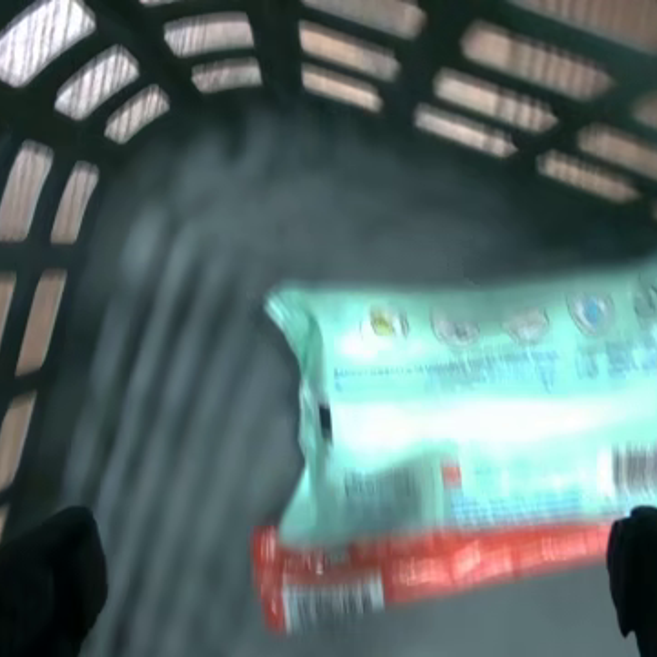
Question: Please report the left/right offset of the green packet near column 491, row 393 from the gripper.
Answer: 0.035 meters right

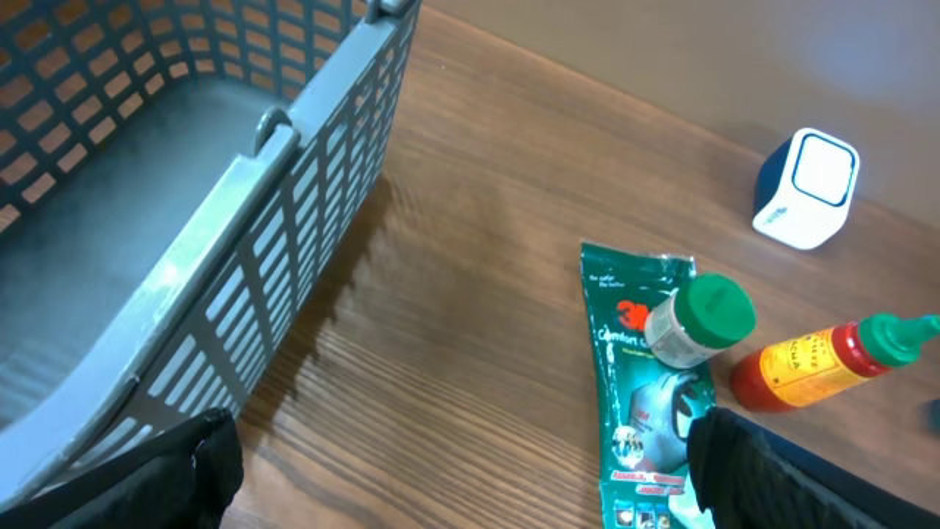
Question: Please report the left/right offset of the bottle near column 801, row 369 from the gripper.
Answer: 0.287 meters right

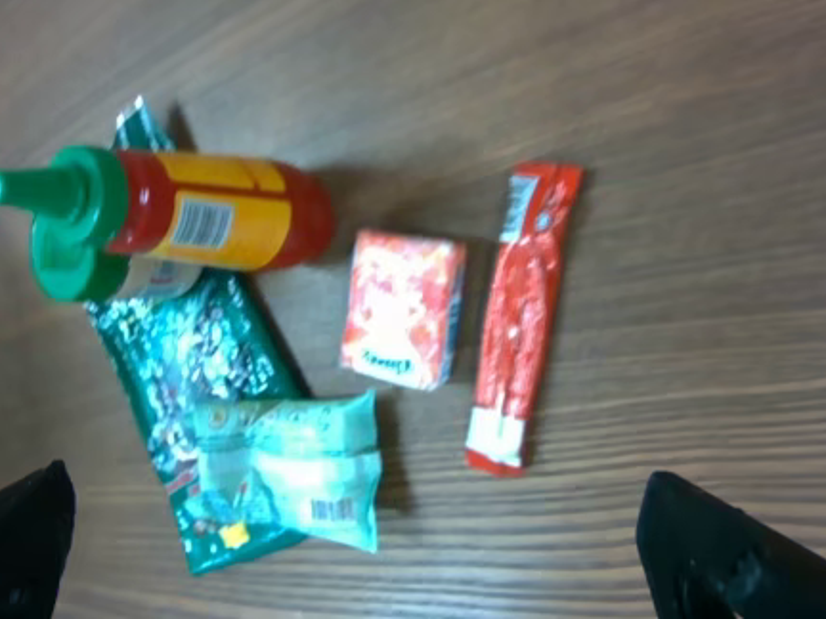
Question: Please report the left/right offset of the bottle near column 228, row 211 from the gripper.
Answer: 0.059 meters left

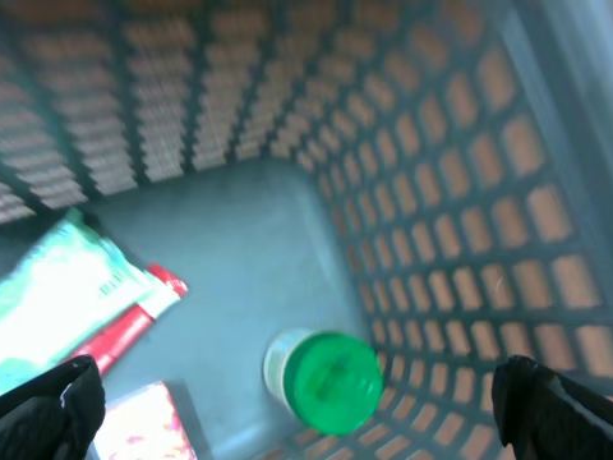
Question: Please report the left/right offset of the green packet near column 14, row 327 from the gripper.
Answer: 0.189 meters left

